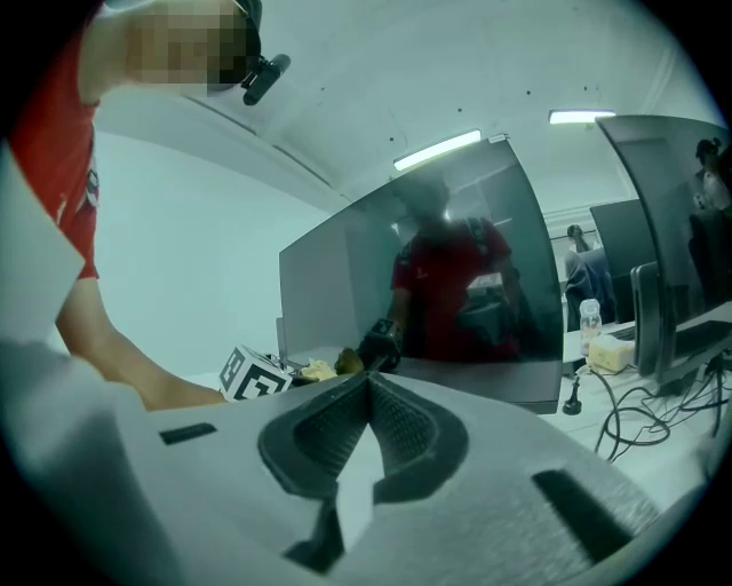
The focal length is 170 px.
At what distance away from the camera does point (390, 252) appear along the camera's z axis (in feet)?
0.890

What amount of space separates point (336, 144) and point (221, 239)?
220.8 cm

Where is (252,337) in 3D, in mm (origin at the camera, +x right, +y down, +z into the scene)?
(-1036, 445, 1356)

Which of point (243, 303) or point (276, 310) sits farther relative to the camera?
point (276, 310)

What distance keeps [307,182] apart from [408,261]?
9.708 ft

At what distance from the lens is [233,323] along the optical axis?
1251 mm

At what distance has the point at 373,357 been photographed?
286 mm

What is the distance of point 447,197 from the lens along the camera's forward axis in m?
0.211

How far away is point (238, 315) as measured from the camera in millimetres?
1294

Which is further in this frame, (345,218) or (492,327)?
(345,218)

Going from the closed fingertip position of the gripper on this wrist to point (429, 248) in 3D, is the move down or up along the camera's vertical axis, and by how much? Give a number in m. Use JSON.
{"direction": "up", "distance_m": 0.107}

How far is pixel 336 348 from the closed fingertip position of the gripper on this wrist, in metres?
0.265

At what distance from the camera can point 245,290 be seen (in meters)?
1.385

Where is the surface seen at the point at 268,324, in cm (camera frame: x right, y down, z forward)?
(-95.1, 35.4, 150.7)

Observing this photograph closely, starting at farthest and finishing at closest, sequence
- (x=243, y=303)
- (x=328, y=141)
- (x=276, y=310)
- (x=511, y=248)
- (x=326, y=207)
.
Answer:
(x=326, y=207)
(x=328, y=141)
(x=276, y=310)
(x=243, y=303)
(x=511, y=248)

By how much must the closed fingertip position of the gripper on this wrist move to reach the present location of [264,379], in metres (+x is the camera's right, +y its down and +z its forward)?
(-0.124, 0.064, 0.080)

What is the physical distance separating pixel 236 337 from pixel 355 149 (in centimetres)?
300.0

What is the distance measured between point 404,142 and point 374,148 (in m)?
0.480

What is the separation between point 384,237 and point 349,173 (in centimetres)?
327.2

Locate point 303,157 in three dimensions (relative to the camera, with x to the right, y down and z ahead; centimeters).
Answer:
(-104.7, -214.6, 235.1)

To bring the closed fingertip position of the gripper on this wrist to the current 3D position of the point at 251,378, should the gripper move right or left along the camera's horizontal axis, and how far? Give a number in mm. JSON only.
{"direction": "left", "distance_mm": 137}

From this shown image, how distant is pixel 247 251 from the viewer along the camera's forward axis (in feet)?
4.742

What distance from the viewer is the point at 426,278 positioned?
235mm

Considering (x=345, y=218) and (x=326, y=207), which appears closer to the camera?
(x=345, y=218)

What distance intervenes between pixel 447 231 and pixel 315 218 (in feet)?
7.921

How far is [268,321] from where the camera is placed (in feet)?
4.982

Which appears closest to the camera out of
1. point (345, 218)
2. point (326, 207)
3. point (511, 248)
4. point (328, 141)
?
point (511, 248)
